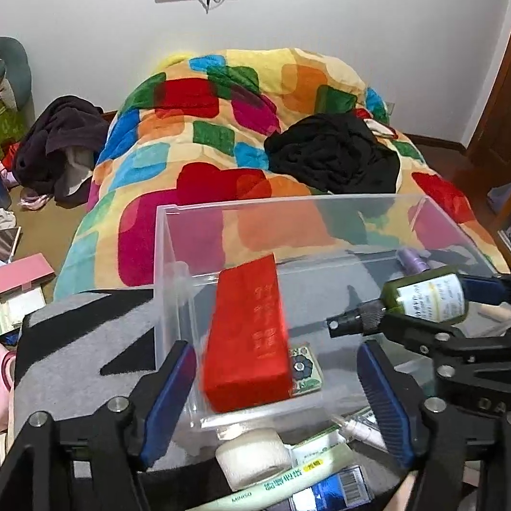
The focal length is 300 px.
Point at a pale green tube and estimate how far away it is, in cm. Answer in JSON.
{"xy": [273, 490], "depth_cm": 13.3}
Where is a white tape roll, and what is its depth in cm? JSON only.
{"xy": [257, 455], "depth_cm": 13.3}
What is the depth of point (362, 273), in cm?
28.7
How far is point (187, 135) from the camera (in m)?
0.562
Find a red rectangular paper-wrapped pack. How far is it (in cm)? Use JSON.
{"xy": [246, 366], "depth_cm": 17.3}
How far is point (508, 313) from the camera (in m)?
0.185
